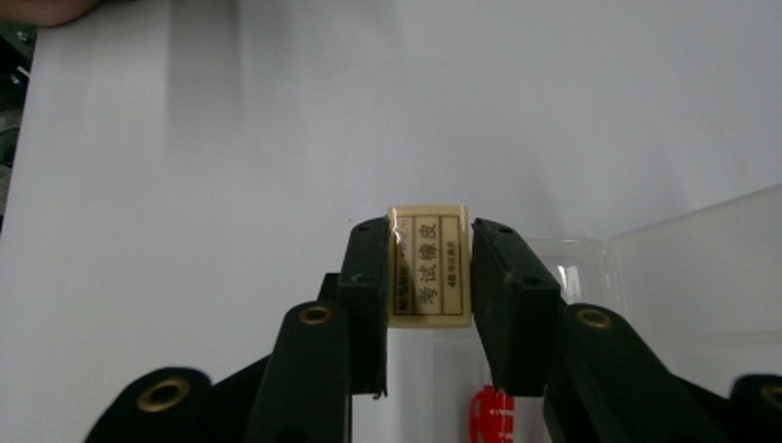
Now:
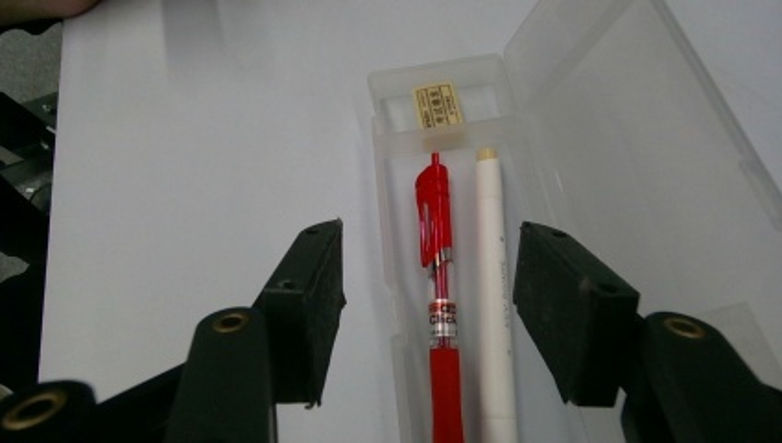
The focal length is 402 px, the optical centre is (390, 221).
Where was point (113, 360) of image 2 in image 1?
out of view
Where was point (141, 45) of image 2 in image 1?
[134, 91]
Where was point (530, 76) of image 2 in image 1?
[645, 302]
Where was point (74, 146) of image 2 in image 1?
[26, 230]
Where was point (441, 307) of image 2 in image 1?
out of view
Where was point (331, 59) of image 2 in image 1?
[377, 172]
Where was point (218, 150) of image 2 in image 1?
[216, 281]
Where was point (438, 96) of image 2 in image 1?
hidden
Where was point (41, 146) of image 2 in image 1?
[13, 80]
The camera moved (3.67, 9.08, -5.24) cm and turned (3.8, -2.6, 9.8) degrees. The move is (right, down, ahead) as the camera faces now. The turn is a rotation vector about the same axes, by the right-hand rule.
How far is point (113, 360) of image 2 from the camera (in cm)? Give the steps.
In image 1: out of view, so can't triangulate
Estimated depth ≈ 18.4 cm
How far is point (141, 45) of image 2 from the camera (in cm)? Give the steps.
In image 1: (134, 91)
Lens distortion: small
With the camera's turn undone = (134, 91) rotated by (-3.8, 2.6, -9.8) degrees = (147, 165)
Parallax in y = 165 − 45 = 120 px
Pixels from centre = 165 − 221 = -56 px
Depth = (focal length × move down − pixels from centre × move ahead) / parallax = (402 × 9.08 − (-56) × (-5.24)) / 120 = (3650.16 − 293.44) / 120 = 3356.72 / 120 = 28.0 cm
